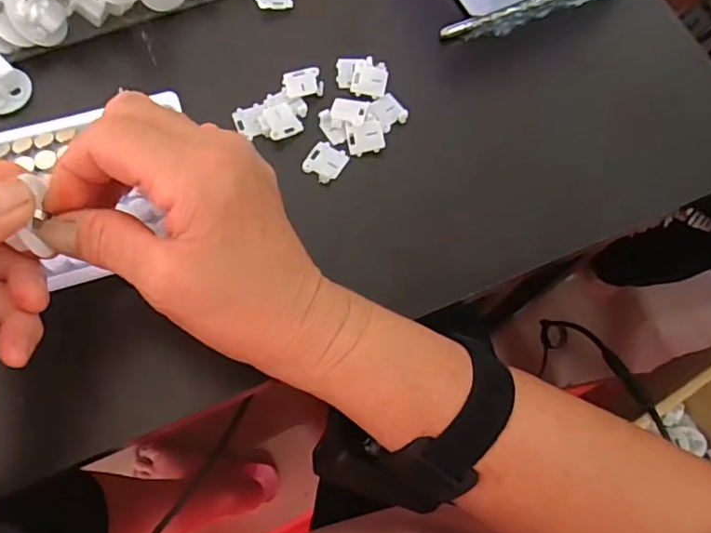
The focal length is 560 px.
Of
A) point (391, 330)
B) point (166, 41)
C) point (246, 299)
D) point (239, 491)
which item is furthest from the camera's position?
point (239, 491)

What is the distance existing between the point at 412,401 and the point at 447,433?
0.083ft

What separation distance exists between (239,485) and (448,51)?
2.353 feet

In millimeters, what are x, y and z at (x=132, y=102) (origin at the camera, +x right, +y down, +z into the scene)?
(-90, -65, 224)

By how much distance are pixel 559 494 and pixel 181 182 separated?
0.665 ft

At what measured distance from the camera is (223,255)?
197 mm

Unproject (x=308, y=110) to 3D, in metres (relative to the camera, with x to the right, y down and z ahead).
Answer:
(-0.028, -0.088, 0.329)

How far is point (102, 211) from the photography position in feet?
0.70

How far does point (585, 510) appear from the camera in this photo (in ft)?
0.79

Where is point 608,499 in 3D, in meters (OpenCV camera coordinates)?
(0.110, 0.102, 0.243)

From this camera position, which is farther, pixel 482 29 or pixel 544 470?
pixel 482 29

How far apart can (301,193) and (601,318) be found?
0.90 metres

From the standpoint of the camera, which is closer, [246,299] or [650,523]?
[246,299]

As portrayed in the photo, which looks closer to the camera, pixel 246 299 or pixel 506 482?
pixel 246 299

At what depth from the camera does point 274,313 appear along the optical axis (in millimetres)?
211

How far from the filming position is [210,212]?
0.19 metres

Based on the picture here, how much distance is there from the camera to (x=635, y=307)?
1.04 m

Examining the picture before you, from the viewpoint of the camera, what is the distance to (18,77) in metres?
0.32

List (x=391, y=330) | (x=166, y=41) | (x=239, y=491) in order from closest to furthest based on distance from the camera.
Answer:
(x=391, y=330) → (x=166, y=41) → (x=239, y=491)

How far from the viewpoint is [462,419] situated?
24.1cm

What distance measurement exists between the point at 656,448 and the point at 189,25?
35.3 cm

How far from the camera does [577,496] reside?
24.2cm

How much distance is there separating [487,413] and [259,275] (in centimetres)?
11.7
